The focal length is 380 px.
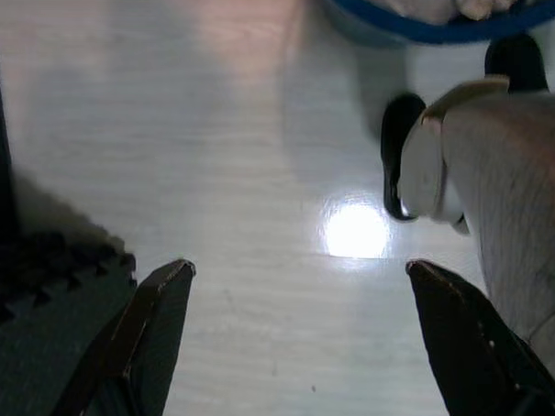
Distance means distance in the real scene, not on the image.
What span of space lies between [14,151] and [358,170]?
0.59 m

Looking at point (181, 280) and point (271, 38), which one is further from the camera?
point (271, 38)

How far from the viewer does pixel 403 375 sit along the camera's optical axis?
615 millimetres

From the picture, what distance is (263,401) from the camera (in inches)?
26.28

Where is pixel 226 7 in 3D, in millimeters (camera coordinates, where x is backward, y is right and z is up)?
(-534, -74, 287)

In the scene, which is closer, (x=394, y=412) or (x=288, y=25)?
(x=288, y=25)

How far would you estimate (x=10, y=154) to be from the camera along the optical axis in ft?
2.15

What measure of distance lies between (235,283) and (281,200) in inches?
6.42

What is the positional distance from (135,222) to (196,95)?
0.24 meters

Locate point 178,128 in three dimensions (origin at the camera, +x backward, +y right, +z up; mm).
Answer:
(-583, -154, 124)

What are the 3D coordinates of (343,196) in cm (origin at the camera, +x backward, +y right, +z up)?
(-57.0, 10.0, 1.7)

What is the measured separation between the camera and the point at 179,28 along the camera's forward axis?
551 mm

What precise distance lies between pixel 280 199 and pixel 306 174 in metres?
0.06

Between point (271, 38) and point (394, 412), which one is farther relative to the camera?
point (394, 412)

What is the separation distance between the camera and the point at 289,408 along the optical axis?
662mm

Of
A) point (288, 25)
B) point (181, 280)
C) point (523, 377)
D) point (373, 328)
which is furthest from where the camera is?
point (373, 328)

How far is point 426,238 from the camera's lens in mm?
565

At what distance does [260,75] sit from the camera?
54.6 cm

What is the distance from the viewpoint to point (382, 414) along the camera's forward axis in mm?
636

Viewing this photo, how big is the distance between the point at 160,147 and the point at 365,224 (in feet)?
1.13

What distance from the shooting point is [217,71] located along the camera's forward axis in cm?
55.5

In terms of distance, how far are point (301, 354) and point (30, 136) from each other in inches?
23.60

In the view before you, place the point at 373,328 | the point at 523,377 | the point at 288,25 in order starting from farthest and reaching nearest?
the point at 373,328 → the point at 288,25 → the point at 523,377
